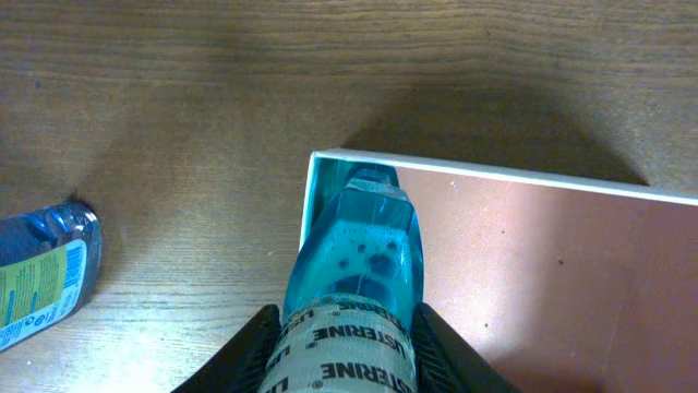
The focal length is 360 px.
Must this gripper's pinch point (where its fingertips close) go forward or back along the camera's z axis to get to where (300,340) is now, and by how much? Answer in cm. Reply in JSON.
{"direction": "back", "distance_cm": 2.0}

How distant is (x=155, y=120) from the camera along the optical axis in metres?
0.233

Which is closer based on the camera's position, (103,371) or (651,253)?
(651,253)

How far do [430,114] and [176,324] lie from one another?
0.749 feet

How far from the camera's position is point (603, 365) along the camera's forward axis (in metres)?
0.228

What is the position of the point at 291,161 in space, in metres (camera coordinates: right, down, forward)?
(-0.037, -0.023, 0.229)

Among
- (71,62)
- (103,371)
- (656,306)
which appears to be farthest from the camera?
(103,371)

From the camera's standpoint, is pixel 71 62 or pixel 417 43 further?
pixel 71 62

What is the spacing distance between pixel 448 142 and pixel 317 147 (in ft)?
0.268

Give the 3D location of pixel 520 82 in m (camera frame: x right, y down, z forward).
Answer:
(0.102, -0.069, 0.210)

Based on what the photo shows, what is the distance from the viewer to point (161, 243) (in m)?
0.245

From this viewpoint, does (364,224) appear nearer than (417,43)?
Yes

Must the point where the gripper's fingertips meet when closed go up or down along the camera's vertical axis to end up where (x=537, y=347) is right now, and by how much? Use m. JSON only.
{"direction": "down", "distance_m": 0.065}

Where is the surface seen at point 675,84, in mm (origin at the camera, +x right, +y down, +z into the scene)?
(189, -65, 203)

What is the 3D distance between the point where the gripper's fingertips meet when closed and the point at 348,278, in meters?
0.012

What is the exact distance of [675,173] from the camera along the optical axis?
210 mm

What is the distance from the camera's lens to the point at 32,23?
23.1cm

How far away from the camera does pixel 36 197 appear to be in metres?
0.249

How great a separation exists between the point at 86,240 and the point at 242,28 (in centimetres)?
17.2

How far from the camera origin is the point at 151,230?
0.802ft

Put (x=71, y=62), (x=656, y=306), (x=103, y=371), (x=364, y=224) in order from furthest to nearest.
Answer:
(x=103, y=371) > (x=71, y=62) > (x=656, y=306) > (x=364, y=224)

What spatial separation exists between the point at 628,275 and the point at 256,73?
0.870 feet

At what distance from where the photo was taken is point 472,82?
0.698 feet

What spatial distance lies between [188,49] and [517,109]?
0.209 m

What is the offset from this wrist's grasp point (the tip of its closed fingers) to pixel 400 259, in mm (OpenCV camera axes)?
(15, -17, 3)

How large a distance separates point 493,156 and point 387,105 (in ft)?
0.238

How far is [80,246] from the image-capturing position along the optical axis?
22.7 cm
